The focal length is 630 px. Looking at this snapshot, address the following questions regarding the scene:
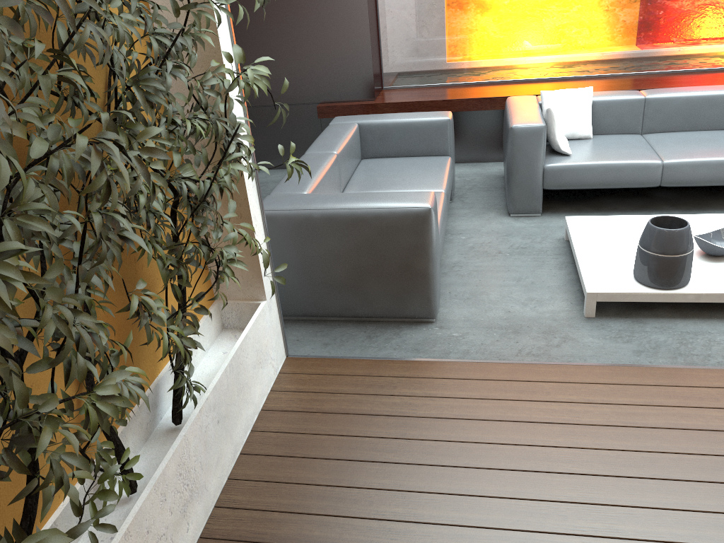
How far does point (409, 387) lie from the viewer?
282 cm

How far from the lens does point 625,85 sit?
5.18 metres

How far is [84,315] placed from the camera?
4.12 ft

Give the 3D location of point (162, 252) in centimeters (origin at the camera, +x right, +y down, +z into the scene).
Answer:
(-63, -6, 199)

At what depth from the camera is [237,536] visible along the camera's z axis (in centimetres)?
217

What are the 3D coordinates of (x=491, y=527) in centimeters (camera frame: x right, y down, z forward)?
(43, 86, 211)

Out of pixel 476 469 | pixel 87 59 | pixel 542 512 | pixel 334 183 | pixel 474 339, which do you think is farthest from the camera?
pixel 334 183

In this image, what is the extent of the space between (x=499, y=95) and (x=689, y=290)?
277 centimetres

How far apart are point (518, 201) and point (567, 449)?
2.34m

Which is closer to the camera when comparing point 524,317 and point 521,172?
point 524,317

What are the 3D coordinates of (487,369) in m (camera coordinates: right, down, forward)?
(0.58, 0.45, 2.89)

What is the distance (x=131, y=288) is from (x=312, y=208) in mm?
1139

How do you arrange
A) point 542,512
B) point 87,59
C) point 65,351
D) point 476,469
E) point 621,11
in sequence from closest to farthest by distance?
point 65,351
point 87,59
point 542,512
point 476,469
point 621,11

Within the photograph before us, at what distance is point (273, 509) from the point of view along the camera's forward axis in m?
2.26

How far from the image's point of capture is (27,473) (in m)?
1.21

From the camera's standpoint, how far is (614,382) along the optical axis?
8.92 feet

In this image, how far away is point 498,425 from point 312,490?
0.79m

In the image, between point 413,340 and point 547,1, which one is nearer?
point 413,340

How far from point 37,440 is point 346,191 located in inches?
122

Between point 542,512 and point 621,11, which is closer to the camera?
point 542,512

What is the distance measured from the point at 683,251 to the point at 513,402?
117 cm

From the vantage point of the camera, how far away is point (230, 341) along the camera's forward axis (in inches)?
112

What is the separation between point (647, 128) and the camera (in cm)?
467
